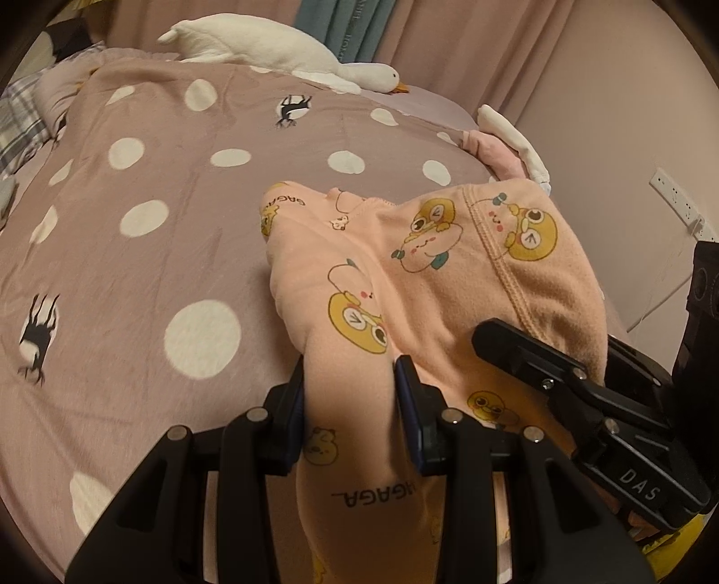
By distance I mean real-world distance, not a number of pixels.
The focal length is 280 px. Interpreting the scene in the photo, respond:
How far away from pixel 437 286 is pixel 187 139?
1.555ft

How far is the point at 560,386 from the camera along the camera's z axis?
78mm

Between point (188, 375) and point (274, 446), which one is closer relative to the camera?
point (274, 446)

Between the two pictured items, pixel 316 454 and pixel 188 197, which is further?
pixel 188 197

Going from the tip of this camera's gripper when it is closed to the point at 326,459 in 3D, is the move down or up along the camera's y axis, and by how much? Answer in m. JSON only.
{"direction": "down", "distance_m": 0.018}

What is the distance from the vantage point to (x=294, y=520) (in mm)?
129

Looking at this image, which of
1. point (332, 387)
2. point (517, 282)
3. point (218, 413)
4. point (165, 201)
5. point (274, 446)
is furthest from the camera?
point (165, 201)

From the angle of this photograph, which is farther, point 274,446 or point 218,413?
point 218,413

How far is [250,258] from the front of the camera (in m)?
0.26

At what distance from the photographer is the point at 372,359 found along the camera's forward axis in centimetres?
10.2

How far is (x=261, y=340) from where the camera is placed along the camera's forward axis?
20.7 cm

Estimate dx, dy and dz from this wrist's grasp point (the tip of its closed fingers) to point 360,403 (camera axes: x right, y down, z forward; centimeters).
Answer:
(0.0, 0.2, -4.2)

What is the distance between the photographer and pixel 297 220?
143 millimetres

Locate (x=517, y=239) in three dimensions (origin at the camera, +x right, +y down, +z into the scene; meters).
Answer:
(0.077, -0.027, 0.119)

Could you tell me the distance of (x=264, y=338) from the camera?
8.21 inches

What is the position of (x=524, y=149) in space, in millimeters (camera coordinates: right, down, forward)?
(392, -348, 508)

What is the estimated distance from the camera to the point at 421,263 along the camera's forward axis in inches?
5.87

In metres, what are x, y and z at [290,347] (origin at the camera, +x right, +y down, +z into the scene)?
(-0.056, 0.042, 0.211)

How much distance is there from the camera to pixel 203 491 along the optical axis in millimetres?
55

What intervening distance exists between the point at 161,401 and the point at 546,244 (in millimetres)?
254

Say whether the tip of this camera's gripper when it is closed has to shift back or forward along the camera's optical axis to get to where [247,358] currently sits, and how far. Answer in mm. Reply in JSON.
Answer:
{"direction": "forward", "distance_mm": 63}

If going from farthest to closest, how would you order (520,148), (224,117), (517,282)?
(520,148)
(224,117)
(517,282)

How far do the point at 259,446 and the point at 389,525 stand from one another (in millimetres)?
50

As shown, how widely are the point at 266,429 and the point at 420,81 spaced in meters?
1.46

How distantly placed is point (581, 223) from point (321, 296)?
127.9 cm

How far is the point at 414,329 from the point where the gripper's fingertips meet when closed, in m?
0.03

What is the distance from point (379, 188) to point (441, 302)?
34.4cm
